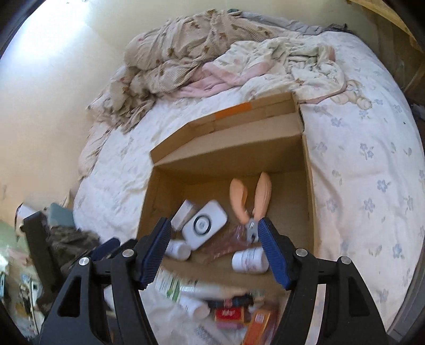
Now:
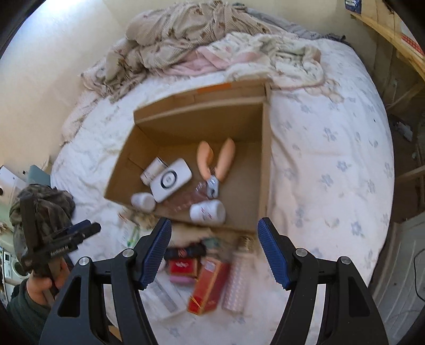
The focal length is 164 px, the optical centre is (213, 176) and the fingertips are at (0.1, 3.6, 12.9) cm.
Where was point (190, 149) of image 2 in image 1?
[221, 186]
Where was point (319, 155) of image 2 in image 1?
[359, 178]
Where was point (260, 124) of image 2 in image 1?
[301, 154]
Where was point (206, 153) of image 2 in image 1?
[240, 193]
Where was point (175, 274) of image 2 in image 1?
[221, 320]
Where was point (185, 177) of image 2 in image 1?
[221, 222]
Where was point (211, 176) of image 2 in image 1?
[250, 219]
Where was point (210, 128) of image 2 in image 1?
[239, 162]
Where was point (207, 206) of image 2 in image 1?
[250, 257]
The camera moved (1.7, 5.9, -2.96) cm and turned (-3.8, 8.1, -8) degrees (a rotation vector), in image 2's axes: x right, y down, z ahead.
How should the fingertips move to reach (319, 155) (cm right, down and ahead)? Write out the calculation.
Match in image 1: (359, 178)
Lens distortion: too large to triangulate
Depth ≈ 25.1 cm
Right of the camera ≈ 19.2 cm
Down from the camera ≈ -3.9 cm
From the fingertips = (right, down, depth) - fingertips = (19.2, -3.9, 25.1) - (0.1, 3.6, 12.9) = (19.1, -7.5, 12.2) cm
If I closed now, would that point be between the fingertips? no
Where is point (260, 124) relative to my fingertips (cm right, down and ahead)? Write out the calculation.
Match in image 1: (301, 154)
Lens distortion: too large to triangulate
Depth ≈ 26.1 cm
Right of the camera ≈ 8.1 cm
Down from the camera ≈ -9.0 cm
From the fingertips = (right, down, depth) - fingertips = (8.1, -9.0, 26.1) - (0.1, 3.6, 12.9) = (8.0, -12.6, 13.2) cm
If I closed now, would that point be between the fingertips? no
